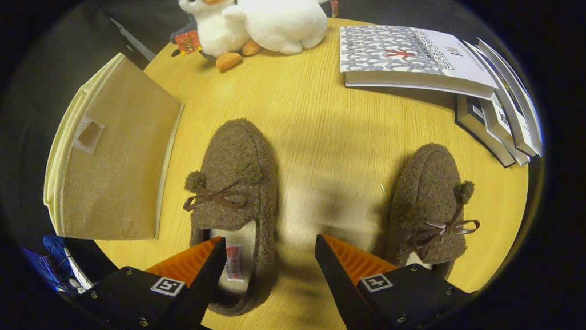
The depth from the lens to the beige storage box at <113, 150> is 6 inches.
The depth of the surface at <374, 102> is 9 inches.
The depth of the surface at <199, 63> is 13 inches.
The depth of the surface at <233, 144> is 7 inches.
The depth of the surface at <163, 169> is 9 inches.
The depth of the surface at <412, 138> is 8 inches.
